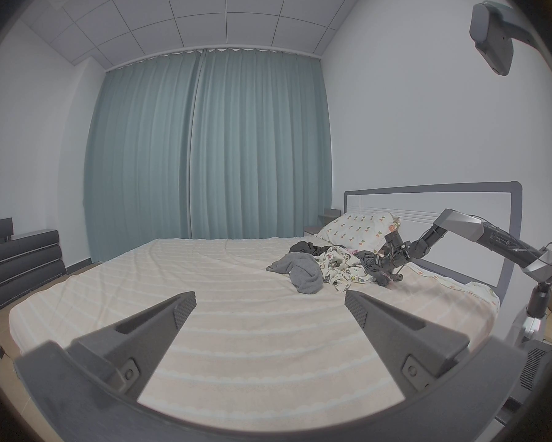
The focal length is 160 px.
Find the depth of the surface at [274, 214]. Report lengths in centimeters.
178 centimeters
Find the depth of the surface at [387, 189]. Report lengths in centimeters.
101 centimeters
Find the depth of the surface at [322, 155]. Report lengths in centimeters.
184 centimeters
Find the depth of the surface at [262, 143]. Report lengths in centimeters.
167 centimeters
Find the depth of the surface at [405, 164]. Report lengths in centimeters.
86 centimeters
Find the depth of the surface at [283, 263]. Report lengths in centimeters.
77 centimeters
